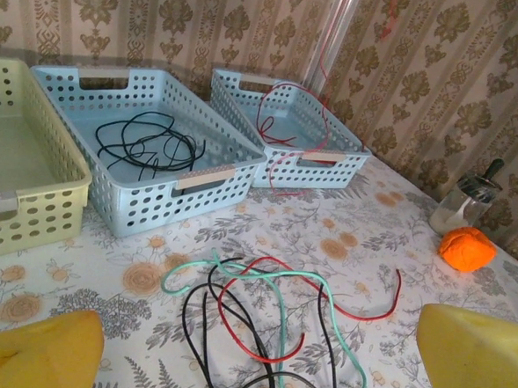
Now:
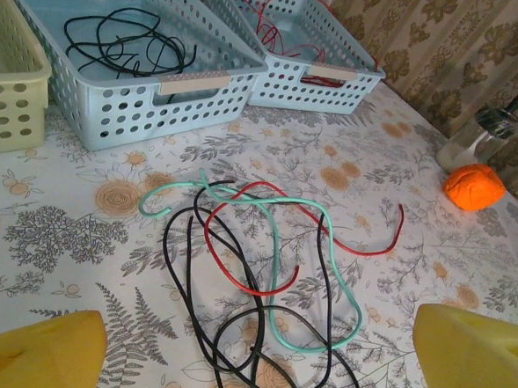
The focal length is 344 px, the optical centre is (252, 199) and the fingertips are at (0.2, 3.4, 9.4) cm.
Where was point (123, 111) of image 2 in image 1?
[147, 204]
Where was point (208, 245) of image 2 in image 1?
[222, 318]
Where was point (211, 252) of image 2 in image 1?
[224, 323]
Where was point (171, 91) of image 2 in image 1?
[186, 186]
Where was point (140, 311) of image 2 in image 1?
[163, 382]
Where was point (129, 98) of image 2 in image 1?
[152, 193]
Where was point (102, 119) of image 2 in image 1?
[129, 212]
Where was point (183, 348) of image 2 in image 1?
out of view
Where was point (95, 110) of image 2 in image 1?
[124, 205]
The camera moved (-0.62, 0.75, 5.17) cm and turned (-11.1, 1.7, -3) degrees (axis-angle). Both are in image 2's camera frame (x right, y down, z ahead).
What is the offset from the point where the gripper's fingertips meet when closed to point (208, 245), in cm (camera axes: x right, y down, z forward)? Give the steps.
Same point in image 1: (222, 318)
Lens distortion: small
Without the rotation = (222, 318) rotated by (11.1, -1.7, 3) degrees = (209, 246)
Shift in x = 209 - 208 = 1 px, too small to triangulate
Depth by eye ≈ 28.1 cm
Right of the camera = (x - centre x) * depth / focal length = (208 - 252) * 28.1 / 344 = -3.6 cm
Down from the camera = (y - centre y) * depth / focal length = (245 - 199) * 28.1 / 344 = 3.8 cm
Offset = (right, down, depth) - fingertips = (-3.6, 3.8, 28.1) - (0.2, 3.4, 9.4) = (-3.8, 0.4, 18.7) cm
Would the fingertips close on that exact spot? no
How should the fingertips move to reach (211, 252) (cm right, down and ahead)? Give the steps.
Same point in image 1: (224, 323)
Lens distortion: small
Without the rotation = (224, 323) rotated by (11.1, -1.7, 3) degrees = (211, 250)
Shift in y = 250 - 252 = -2 px, too small to triangulate
Depth by eye ≈ 27.8 cm
Right of the camera = (x - centre x) * depth / focal length = (211 - 252) * 27.8 / 344 = -3.3 cm
Down from the camera = (y - centre y) * depth / focal length = (252 - 199) * 27.8 / 344 = 4.3 cm
Offset = (right, down, depth) - fingertips = (-3.3, 4.3, 27.8) - (0.2, 3.4, 9.4) = (-3.5, 0.9, 18.4) cm
Would the fingertips close on that exact spot? no
